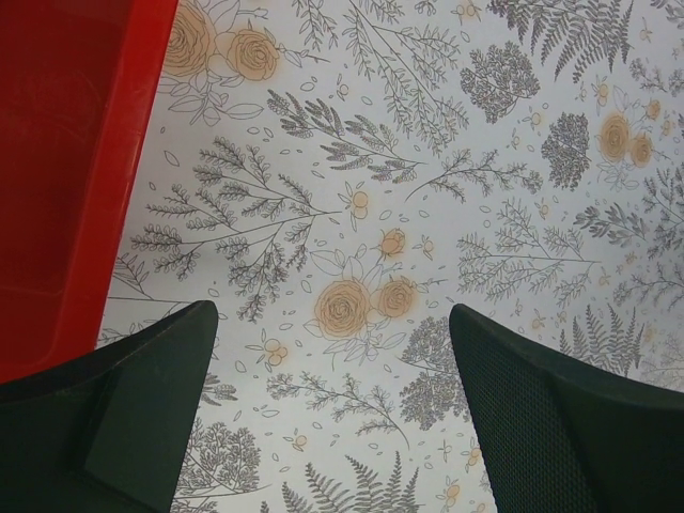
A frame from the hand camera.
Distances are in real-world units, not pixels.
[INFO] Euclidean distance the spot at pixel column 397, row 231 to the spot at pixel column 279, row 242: 8.2 cm
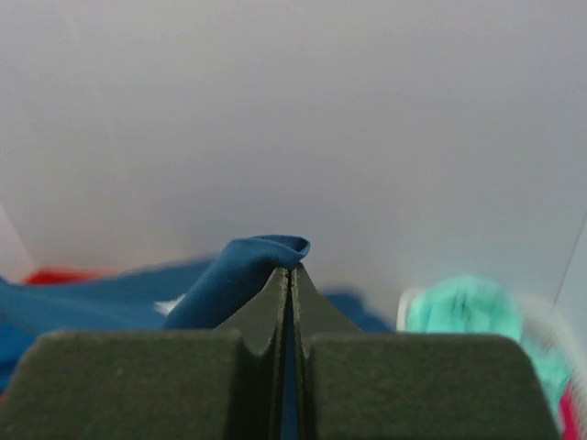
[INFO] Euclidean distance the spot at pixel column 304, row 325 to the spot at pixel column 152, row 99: 64.4 cm
